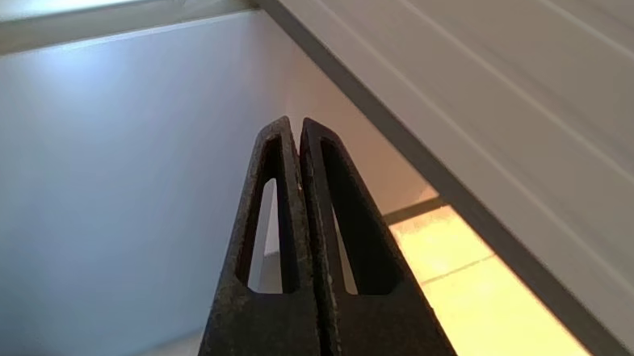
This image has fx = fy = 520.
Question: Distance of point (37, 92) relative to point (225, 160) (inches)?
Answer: roughly 11.9 in

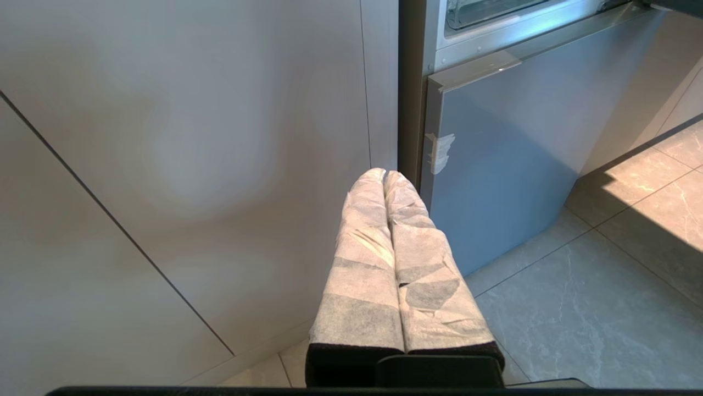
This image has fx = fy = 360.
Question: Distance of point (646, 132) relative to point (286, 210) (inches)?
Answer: roughly 59.6 in

